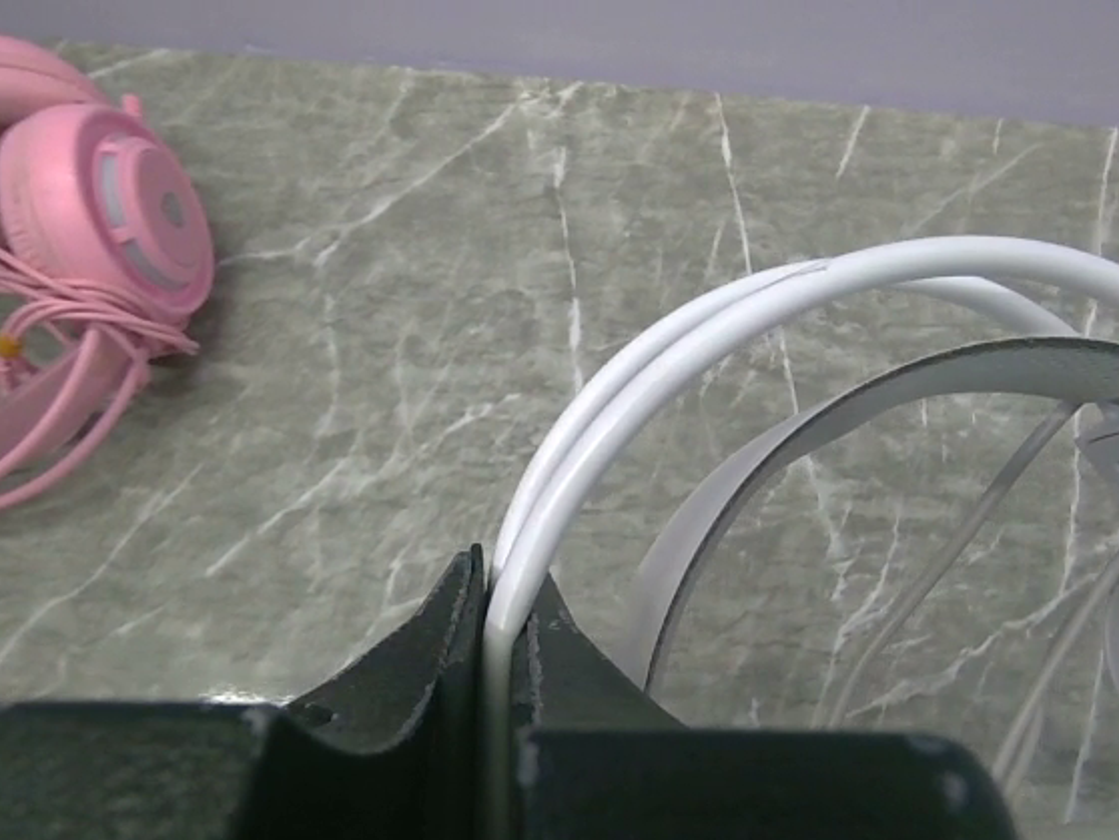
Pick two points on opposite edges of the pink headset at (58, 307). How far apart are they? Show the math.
Real size ≈ 19.7 cm
Edge pixels: (58, 59), (58, 480)
Size in the image = 480 − 59 = 421 px
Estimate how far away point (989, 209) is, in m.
0.447
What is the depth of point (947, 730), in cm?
33.0
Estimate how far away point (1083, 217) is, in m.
0.445
